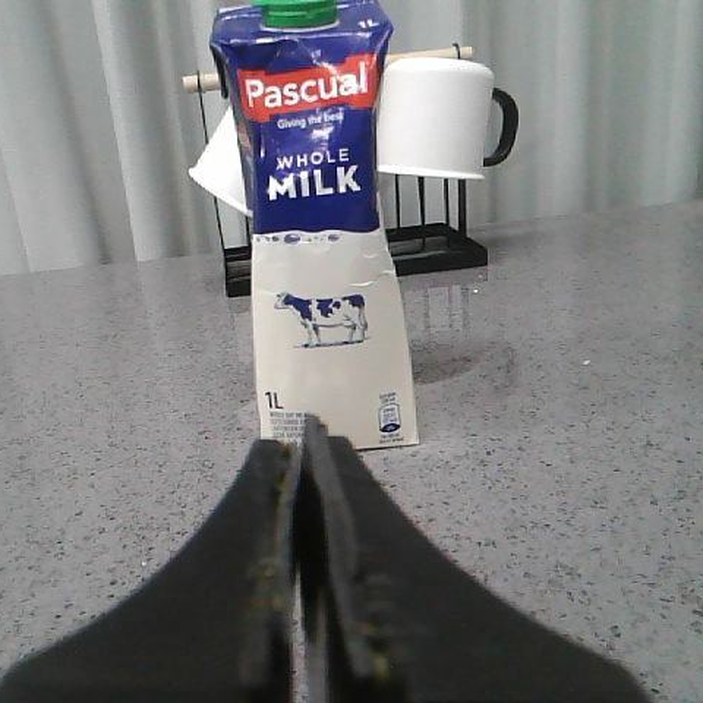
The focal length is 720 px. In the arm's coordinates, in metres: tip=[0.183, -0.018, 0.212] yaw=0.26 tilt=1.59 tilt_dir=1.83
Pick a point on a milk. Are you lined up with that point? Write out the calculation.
Milk: pixel (318, 233)
Going straight down, the gripper lands: below the picture
Gap right in the picture ≈ 0.012 m
Gap up in the picture ≈ 0.189 m
Picture right, in the arm's axes = (cos(yaw), sin(yaw)) = (cos(0.26), sin(0.26)) = (0.966, 0.257)
Picture up, in the arm's axes = (-sin(yaw), cos(yaw)) = (-0.257, 0.966)
Move = gap right · picture right + gap up · picture up = 0.012 · (0.966, 0.257) + 0.189 · (-0.257, 0.966) = (-0.037, 0.186) m
New position = tip + move = (0.183, -0.018) + (-0.037, 0.186) = (0.146, 0.168) m
Length of the move = √((-0.037)² + 0.186²) = 0.190 m
Lined up (within 0.02 m)? 0.190 ≥ 0.02, so no
